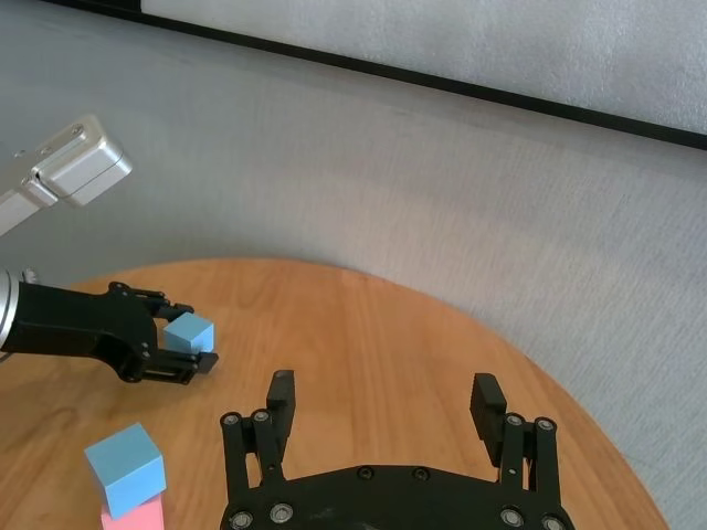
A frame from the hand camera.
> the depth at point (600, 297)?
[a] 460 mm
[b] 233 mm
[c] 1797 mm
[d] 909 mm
a
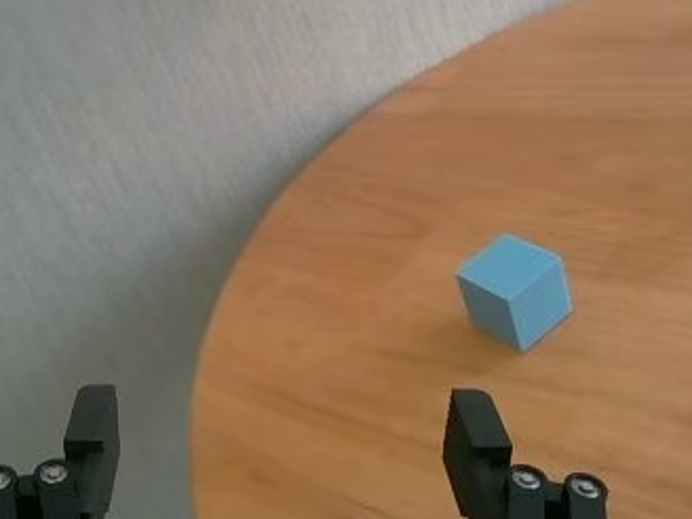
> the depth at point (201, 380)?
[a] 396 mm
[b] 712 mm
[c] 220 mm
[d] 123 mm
a
